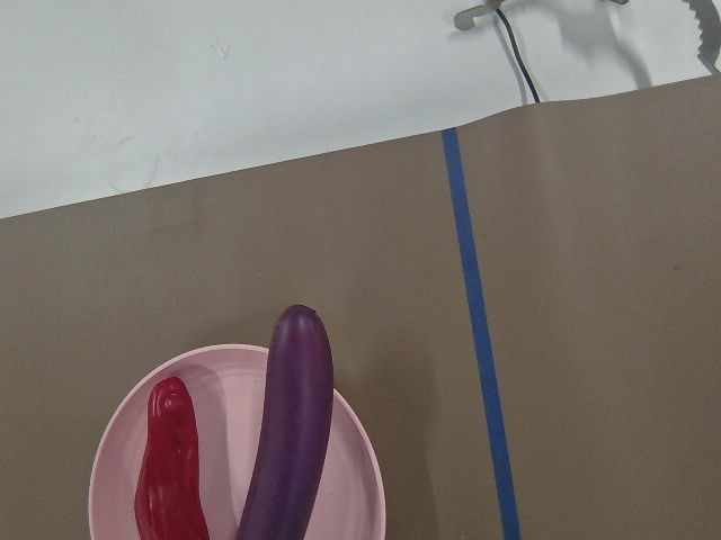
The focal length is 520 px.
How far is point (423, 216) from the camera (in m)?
0.354
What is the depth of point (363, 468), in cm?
32.6
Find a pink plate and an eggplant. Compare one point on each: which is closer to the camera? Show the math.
Pink plate: pixel (223, 376), depth: about 35.9 cm
Eggplant: pixel (299, 377), depth: about 28.9 cm
Compare the depths: 28.9 < 35.9
Closer: eggplant
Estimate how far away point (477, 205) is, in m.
0.346
